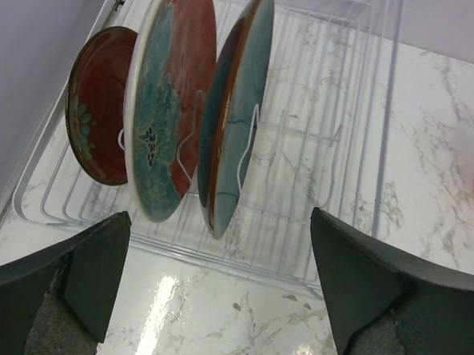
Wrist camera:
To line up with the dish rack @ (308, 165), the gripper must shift right.
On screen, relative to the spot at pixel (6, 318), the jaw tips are higher.
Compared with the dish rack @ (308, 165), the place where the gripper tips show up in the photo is lower.
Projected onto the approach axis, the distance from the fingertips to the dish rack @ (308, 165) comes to 0.188 meters.
